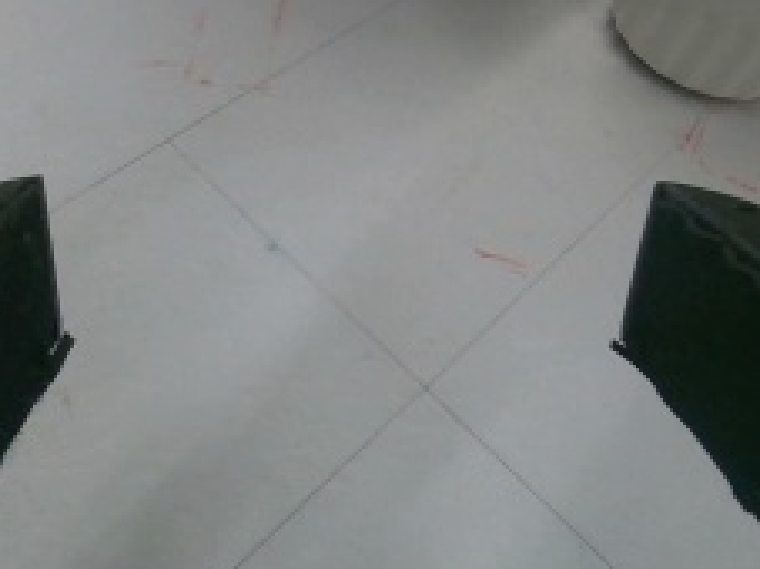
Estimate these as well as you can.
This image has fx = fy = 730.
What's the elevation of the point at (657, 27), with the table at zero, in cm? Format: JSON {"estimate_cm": 1.7}
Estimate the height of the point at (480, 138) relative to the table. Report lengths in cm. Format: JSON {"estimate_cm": 0.0}
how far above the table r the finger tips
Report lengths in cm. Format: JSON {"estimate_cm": 5.9}
